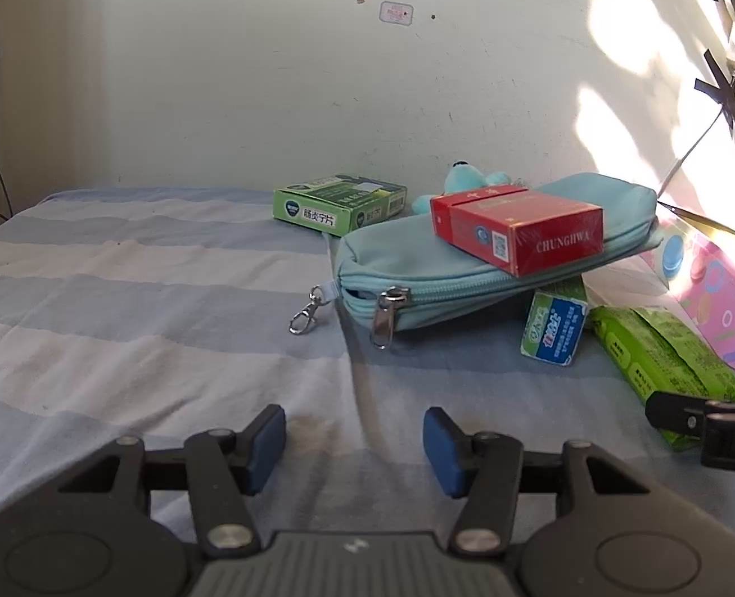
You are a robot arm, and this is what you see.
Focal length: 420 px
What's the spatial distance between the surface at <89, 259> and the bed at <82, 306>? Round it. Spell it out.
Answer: Seven centimetres.
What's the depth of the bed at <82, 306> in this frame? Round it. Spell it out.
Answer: Twenty-two centimetres.
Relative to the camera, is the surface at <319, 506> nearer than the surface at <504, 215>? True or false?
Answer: True.
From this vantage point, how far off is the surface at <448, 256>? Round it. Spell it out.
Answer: Twenty-two centimetres.
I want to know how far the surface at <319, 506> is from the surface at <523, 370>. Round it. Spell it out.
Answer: Thirteen centimetres.
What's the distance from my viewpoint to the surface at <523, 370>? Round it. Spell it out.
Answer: Twenty-one centimetres.
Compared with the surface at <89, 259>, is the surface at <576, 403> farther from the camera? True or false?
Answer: False.
